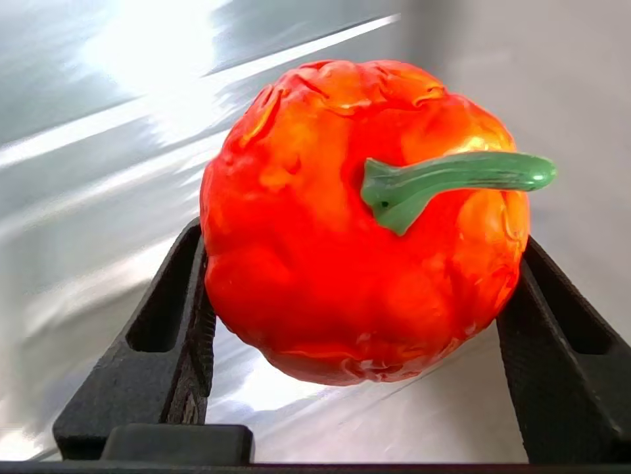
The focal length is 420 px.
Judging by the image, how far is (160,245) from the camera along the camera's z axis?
50.2 centimetres

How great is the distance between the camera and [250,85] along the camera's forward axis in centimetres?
41.8

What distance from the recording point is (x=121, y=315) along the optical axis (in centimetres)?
49.9

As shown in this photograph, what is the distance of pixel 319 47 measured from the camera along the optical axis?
0.43 m

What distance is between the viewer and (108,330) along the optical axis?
0.49 meters
